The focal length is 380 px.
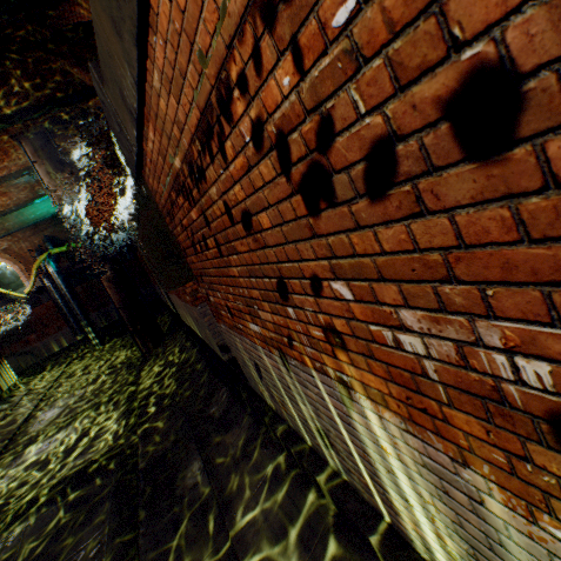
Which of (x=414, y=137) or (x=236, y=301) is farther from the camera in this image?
(x=236, y=301)

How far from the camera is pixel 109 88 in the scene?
11.6 ft

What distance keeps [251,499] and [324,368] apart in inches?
115

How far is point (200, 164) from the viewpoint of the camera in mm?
2447

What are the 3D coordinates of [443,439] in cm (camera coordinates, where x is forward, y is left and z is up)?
(150, -63, -61)

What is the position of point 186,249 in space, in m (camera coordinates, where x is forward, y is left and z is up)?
(4.86, 1.23, 0.40)

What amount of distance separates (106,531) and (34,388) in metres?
18.3

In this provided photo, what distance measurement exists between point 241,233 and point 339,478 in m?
2.40

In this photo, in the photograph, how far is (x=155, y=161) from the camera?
3.71m

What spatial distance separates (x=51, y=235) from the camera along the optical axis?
2917 cm

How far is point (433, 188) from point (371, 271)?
462 mm

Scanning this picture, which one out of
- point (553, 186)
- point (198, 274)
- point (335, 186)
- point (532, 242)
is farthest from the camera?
point (198, 274)

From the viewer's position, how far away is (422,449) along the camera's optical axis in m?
1.71

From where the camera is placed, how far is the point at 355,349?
5.89 feet

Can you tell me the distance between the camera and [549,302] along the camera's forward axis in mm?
812

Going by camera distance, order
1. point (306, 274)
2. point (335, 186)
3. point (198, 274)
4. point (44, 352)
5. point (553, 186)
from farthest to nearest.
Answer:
point (44, 352) → point (198, 274) → point (306, 274) → point (335, 186) → point (553, 186)

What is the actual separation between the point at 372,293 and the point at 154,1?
1728 mm

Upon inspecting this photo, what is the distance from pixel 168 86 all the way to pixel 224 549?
4515 millimetres

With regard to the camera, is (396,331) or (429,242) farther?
(396,331)

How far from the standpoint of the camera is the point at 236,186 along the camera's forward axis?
2067 mm

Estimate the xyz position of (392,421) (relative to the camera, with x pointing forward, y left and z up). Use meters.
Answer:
(1.85, -0.54, -0.68)

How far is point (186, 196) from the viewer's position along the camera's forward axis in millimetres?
3304

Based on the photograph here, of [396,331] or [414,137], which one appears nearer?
[414,137]
